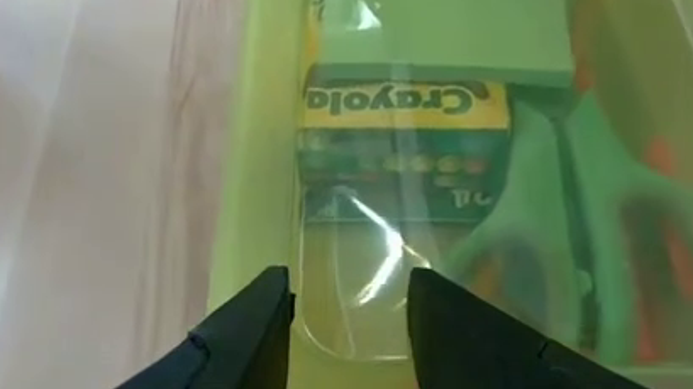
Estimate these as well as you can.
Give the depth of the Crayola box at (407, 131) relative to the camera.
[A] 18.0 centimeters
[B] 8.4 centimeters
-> A
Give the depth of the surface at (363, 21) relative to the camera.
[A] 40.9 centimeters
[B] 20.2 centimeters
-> B
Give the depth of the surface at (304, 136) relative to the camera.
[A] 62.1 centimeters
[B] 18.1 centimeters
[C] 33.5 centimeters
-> B
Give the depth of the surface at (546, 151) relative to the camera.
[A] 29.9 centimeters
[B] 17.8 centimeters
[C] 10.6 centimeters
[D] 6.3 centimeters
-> B
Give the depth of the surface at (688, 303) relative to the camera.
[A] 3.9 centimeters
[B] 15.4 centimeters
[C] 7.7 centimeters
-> B
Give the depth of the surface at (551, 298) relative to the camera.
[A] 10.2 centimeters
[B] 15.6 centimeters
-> B
